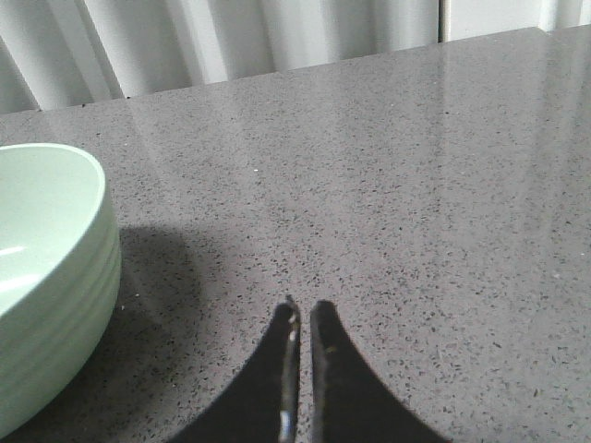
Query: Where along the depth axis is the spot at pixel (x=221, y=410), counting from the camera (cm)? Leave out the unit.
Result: 7.0
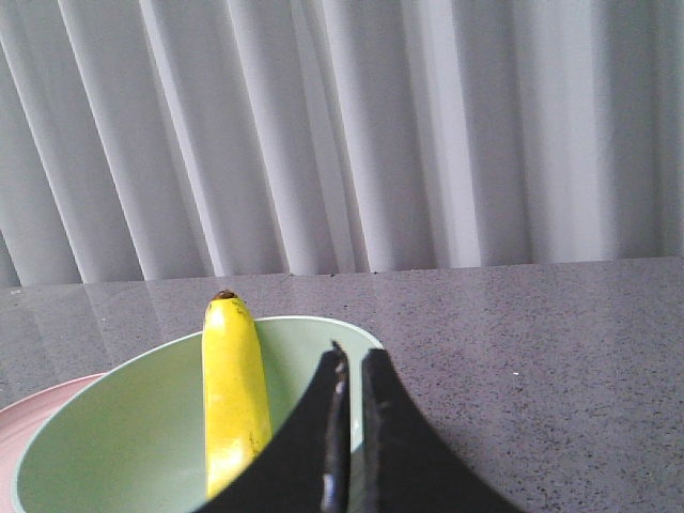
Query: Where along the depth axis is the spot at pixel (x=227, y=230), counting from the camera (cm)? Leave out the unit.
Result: 80.9
